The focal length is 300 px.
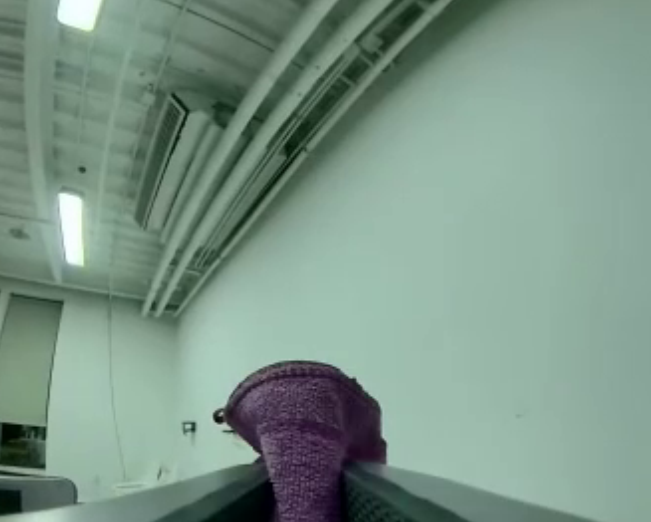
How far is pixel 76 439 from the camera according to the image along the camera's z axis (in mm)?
2470

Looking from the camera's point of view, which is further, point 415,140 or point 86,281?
point 86,281

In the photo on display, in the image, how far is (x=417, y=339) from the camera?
3.269ft

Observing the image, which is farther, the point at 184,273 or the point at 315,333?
the point at 184,273

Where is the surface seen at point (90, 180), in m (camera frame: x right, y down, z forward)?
(-1.962, -0.750, 2.145)

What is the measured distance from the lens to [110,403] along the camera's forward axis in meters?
2.928

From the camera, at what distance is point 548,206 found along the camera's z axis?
2.523 ft

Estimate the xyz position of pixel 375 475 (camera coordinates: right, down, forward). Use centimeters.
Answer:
(1.7, 6.7, 7.9)

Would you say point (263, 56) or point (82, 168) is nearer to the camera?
point (263, 56)

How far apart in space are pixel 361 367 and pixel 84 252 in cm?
292.9

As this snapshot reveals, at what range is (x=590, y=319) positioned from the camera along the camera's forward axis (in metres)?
0.606

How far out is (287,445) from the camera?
0.273ft

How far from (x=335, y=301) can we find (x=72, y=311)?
382.4 centimetres

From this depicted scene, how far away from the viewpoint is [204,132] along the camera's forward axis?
1774 mm

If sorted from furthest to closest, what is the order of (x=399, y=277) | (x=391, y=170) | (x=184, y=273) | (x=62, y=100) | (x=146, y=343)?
(x=146, y=343), (x=184, y=273), (x=62, y=100), (x=391, y=170), (x=399, y=277)

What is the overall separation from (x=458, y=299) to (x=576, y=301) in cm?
35.0

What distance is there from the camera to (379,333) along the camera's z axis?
1140 millimetres

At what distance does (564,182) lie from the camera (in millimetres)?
745

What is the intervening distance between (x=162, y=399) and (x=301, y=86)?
3.823 meters

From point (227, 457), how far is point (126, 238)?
96.38 inches

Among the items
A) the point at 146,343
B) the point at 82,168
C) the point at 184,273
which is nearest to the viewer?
the point at 82,168

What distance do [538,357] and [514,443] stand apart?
0.241 metres

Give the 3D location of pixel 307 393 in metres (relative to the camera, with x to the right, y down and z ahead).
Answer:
(-0.006, 0.045, 0.096)
